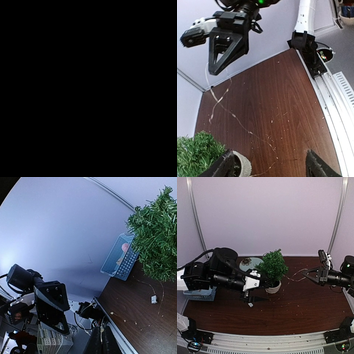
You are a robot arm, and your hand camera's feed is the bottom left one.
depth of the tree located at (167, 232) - 19 cm
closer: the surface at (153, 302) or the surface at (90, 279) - the surface at (153, 302)
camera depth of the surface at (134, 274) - 60 cm
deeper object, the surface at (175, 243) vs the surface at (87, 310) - the surface at (87, 310)
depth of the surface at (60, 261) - 81 cm
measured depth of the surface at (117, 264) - 77 cm
